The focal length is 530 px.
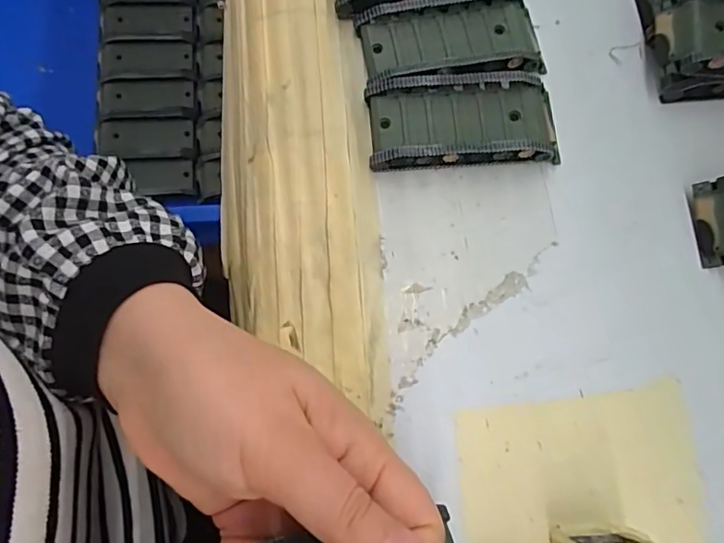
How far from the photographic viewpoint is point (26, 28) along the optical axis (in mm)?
634

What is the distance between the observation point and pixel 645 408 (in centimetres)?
24.4

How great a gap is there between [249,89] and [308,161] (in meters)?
0.05

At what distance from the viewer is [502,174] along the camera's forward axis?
27.6 centimetres

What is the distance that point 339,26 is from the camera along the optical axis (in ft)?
0.96

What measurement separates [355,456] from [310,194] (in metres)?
0.13

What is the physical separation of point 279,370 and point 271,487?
36 mm

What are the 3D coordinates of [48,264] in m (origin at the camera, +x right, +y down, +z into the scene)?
(-0.118, -0.003, 0.201)

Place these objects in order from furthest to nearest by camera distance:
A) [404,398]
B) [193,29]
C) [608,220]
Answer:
[193,29], [608,220], [404,398]

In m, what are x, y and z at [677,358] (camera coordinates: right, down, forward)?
(0.149, 0.041, 0.251)

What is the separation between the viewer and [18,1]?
0.61 metres

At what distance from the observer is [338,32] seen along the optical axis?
0.29 metres

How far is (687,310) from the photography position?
0.848 ft

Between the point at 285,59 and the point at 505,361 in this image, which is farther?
the point at 285,59

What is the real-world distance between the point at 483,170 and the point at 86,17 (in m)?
0.58

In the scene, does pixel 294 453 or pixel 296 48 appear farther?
pixel 296 48

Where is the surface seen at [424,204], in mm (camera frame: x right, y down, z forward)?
(32, -34, 270)

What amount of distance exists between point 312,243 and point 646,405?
172 millimetres

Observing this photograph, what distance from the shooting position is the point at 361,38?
0.29 m

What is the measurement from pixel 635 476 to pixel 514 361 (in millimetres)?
72

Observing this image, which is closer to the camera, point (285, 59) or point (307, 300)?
point (307, 300)

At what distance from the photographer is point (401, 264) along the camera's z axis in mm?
260

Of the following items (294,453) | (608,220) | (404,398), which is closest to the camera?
(294,453)
